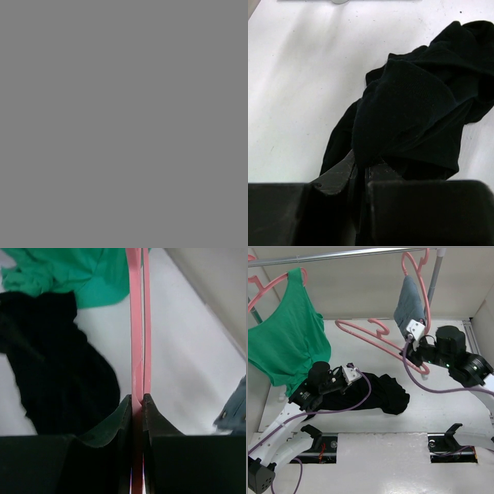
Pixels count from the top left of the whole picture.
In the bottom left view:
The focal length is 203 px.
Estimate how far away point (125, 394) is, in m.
0.513
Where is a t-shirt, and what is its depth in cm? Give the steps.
Location: (59, 366)
Endpoints: (15, 377), (86, 338)
Size in pixels = √((86 - 15)² + (377 - 338)²) = 81 px
Physical size ≈ 18.1 cm
Depth = focal length · physical size / size in pixels = 203 · 18.1 / 81 = 45.4 cm
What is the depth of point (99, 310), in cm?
57.7
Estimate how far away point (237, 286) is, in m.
0.580
